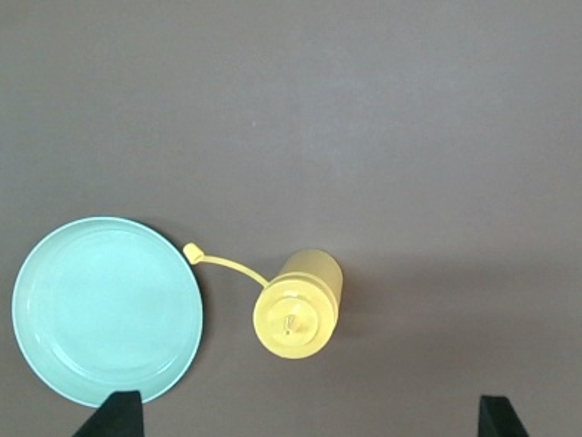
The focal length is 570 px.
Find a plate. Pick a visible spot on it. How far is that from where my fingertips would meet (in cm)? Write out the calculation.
Where the fingertips would meet: at (315, 410), depth ≈ 16.4 cm
Plate: at (105, 298), depth ≈ 59.7 cm
Ahead = object depth - fingertip depth = 59.7 - 16.4 = 43.3 cm
Right of the fingertips ≈ -24.9 cm
Down from the fingertips ≈ 4.2 cm
Total distance = √(ahead² + right² + down²) = √(43.3² + (-24.9)² + 4.2²) = 50.1 cm
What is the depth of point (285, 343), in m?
0.42
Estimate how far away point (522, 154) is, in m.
0.58
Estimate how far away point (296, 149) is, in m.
0.59
